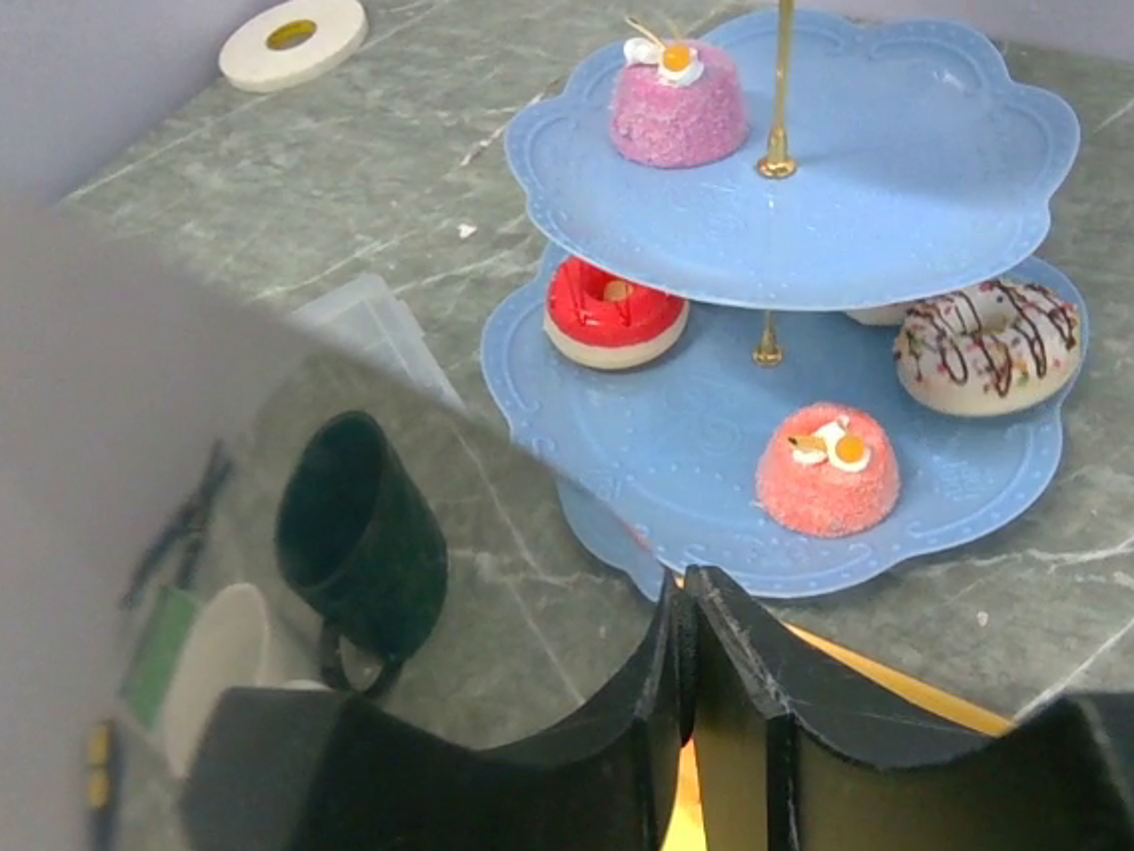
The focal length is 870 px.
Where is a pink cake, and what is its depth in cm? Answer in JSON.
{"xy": [678, 124], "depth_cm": 32.7}
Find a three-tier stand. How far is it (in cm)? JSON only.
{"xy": [871, 210], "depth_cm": 30.9}
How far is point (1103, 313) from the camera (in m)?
0.390
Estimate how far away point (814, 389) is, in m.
0.391
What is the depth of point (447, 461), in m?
0.395
